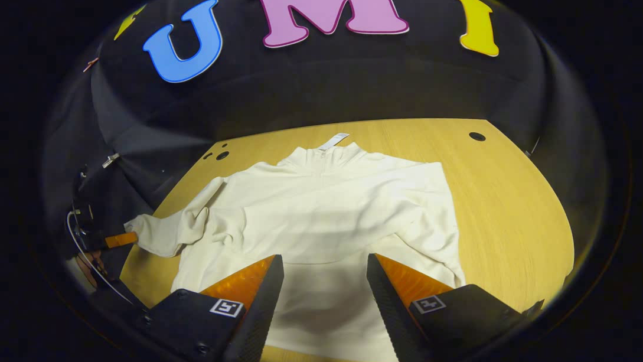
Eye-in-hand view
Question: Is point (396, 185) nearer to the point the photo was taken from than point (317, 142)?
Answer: Yep

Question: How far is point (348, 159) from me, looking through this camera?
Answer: 45.8 cm

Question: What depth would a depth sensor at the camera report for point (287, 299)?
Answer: 21.9 cm

